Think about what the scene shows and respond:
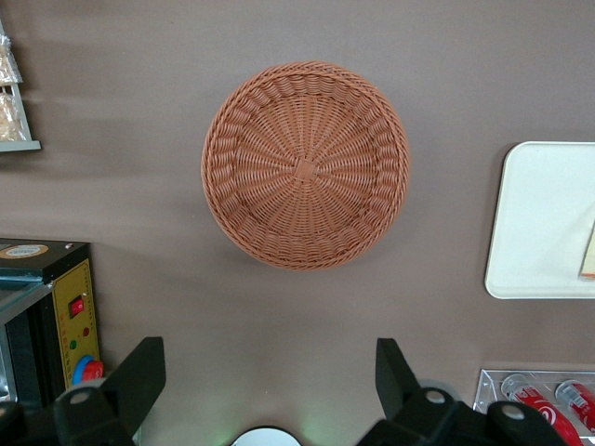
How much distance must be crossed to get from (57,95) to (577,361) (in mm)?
993

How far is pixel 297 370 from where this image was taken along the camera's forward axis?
26.13 inches

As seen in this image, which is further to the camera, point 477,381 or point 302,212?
point 477,381

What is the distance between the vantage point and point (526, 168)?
1.856 ft

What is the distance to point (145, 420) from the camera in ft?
2.262

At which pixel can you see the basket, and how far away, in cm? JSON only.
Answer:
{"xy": [307, 165], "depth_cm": 54.9}

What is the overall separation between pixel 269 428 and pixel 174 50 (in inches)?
26.31

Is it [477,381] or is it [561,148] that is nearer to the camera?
[561,148]

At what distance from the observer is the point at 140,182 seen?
1.852 ft

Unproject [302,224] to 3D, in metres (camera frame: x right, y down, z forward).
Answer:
(0.004, -0.006, 0.573)

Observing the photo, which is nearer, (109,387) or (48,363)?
(109,387)

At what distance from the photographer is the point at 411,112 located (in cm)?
54.2

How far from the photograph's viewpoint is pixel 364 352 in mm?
656

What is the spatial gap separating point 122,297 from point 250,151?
1.111ft

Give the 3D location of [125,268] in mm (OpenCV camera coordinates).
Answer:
(-294, 68, 604)

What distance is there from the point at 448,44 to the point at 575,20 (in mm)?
179

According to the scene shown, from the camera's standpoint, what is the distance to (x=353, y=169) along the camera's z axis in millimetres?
550

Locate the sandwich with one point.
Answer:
[589,256]

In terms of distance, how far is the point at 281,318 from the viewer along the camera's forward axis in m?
0.634

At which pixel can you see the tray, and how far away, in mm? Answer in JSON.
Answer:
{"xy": [535, 217], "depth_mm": 589}
